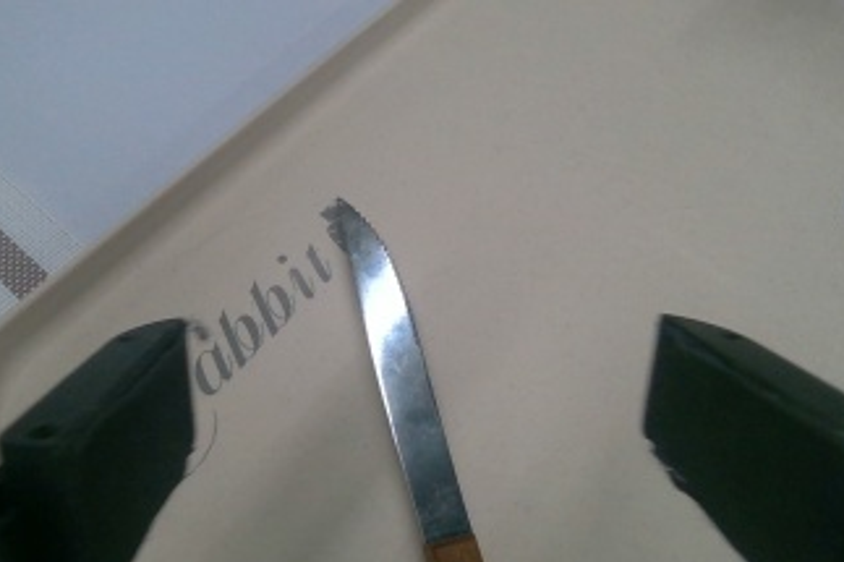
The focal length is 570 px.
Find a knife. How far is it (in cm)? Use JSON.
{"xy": [455, 558], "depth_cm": 14.8}
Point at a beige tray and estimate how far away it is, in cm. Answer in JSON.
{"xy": [597, 158], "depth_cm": 20.6}
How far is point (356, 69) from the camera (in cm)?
21.4
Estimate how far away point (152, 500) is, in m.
0.085
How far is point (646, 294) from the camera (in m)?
0.184
